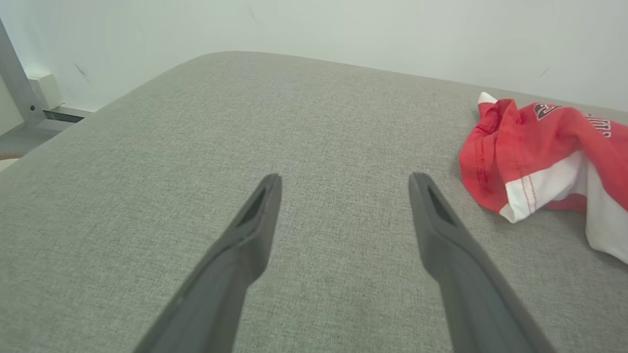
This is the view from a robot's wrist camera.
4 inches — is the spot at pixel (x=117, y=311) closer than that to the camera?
no
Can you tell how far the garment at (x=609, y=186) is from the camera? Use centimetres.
19.0 centimetres
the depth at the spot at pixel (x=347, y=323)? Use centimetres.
17.7 centimetres
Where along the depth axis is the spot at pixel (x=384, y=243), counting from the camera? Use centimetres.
21.0 centimetres
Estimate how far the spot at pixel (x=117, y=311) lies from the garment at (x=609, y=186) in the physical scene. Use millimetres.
312 millimetres
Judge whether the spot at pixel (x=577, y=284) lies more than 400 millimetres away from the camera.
no
